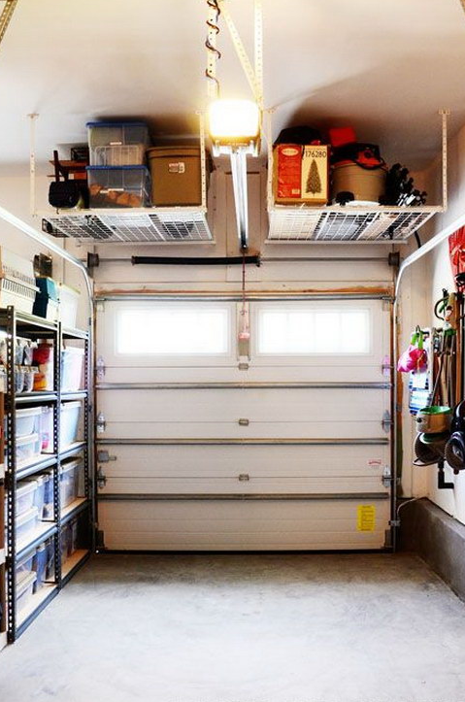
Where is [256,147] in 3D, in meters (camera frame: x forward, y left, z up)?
(2.67, -0.11, 0.96)

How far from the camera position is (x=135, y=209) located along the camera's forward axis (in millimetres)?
4066

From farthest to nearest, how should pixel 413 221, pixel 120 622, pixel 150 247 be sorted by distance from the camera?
pixel 150 247 → pixel 413 221 → pixel 120 622

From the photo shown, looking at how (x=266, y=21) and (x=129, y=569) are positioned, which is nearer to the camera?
(x=266, y=21)

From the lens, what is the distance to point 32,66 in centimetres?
352

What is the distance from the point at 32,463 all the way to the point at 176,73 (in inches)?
105

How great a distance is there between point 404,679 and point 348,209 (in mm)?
2945

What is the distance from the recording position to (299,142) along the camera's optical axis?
4.06 meters

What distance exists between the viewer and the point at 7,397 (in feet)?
10.9

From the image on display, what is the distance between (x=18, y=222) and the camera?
346cm

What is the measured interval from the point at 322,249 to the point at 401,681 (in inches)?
136

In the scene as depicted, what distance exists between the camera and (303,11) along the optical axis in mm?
2984

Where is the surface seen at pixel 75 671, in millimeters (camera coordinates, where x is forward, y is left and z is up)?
(2939, 835, -1702)

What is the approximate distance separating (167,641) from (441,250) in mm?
3677

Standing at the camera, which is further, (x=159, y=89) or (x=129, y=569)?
(x=129, y=569)

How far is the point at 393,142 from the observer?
461 cm

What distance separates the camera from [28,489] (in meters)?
3.68

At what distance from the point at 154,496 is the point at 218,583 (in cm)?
108

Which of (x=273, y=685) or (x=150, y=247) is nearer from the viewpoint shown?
(x=273, y=685)

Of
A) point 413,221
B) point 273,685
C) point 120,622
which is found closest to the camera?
point 273,685

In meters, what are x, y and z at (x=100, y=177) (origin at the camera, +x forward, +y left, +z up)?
(4.12, 0.96, 1.26)

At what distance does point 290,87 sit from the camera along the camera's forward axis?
3.78 m

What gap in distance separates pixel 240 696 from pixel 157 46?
352cm
